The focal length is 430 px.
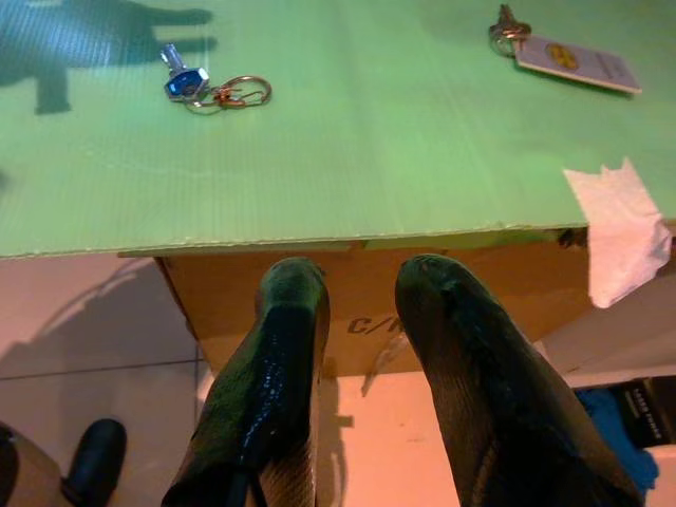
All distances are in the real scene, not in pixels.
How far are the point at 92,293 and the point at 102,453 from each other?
27.0 centimetres

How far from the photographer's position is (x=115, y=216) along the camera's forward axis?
17.1cm

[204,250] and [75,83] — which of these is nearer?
[204,250]

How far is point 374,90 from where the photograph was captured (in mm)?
233

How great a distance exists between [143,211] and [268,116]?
0.257 ft

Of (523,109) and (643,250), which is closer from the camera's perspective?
(643,250)

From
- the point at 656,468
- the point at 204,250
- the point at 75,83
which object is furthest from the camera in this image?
the point at 656,468

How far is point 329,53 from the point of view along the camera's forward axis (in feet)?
0.803

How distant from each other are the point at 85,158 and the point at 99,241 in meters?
0.045

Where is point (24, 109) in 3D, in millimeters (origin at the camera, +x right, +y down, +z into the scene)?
(-144, -66, 193)

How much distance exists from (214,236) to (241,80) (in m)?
0.098

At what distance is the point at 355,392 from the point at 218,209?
0.605 m

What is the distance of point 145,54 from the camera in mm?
222

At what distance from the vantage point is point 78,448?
61.8 centimetres

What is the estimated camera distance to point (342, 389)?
0.720m

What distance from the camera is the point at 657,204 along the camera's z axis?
219 millimetres

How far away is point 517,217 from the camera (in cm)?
20.0

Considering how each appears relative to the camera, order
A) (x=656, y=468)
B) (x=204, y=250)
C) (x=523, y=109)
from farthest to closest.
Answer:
(x=656, y=468)
(x=523, y=109)
(x=204, y=250)

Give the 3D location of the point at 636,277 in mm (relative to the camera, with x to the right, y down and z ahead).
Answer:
(139, 12, 193)

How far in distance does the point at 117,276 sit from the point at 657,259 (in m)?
0.780

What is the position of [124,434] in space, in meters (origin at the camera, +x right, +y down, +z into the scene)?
(-0.324, 0.279, 0.637)

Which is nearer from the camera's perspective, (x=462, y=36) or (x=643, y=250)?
(x=643, y=250)

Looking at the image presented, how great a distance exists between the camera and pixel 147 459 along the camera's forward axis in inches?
24.95
